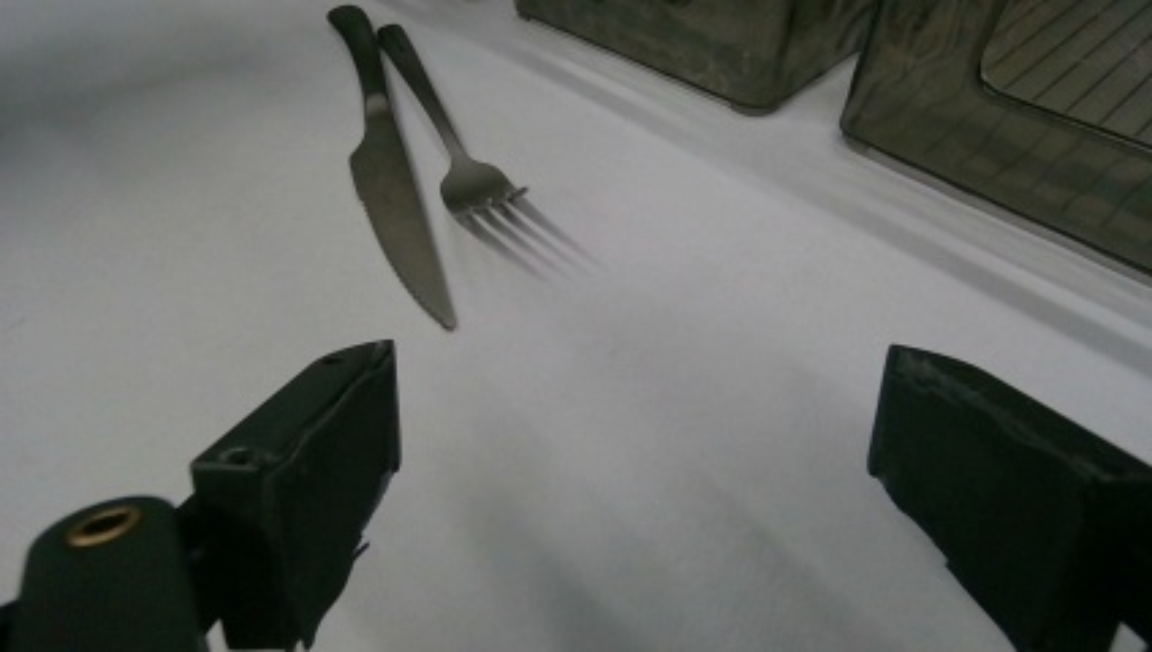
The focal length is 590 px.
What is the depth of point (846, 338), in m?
0.152
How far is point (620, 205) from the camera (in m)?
0.192
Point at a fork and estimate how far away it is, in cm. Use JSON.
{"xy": [476, 191], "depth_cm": 20.0}
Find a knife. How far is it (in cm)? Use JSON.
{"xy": [381, 169], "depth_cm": 21.3}
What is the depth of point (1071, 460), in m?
0.061
